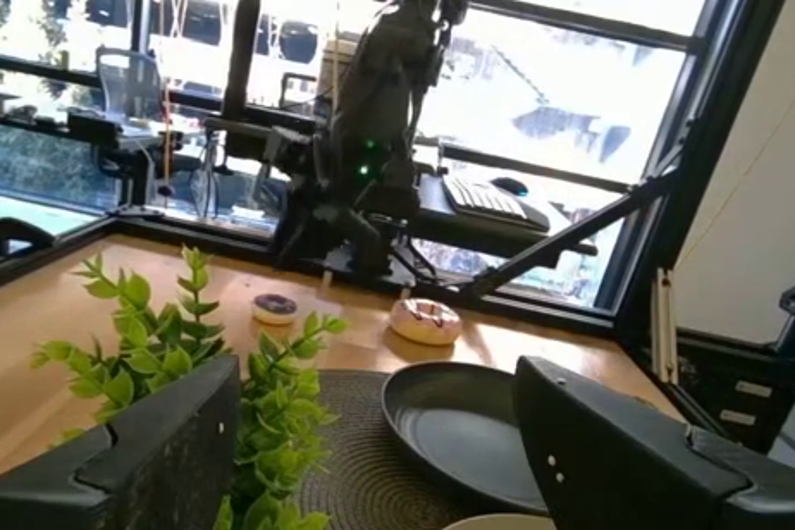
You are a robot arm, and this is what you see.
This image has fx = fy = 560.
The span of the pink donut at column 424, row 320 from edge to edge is 8.0 centimetres.
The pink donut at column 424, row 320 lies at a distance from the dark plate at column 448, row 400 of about 13.8 centimetres.
